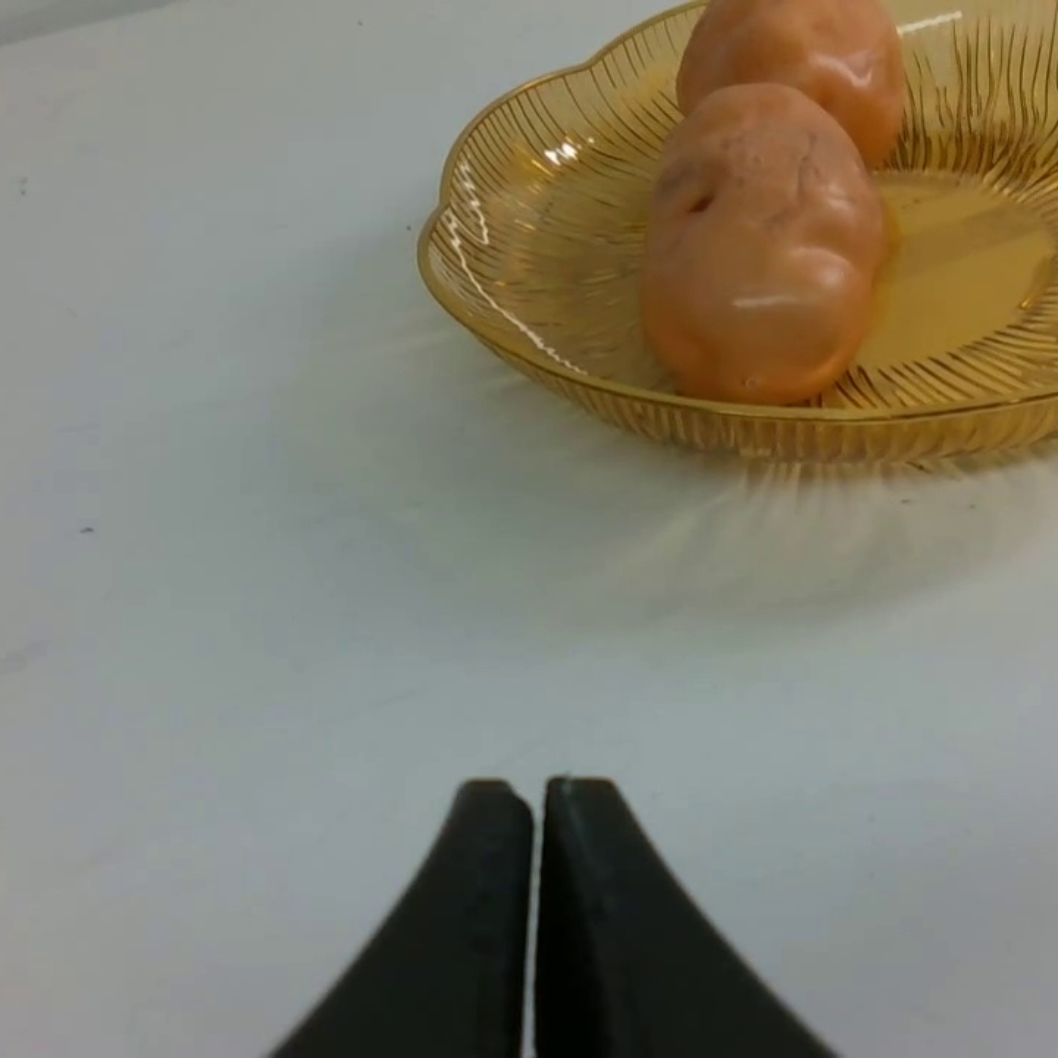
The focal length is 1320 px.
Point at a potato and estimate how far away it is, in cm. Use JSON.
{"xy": [764, 247], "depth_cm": 30.0}
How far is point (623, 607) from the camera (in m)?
0.316
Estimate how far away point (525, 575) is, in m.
0.331
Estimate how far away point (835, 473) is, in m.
0.339
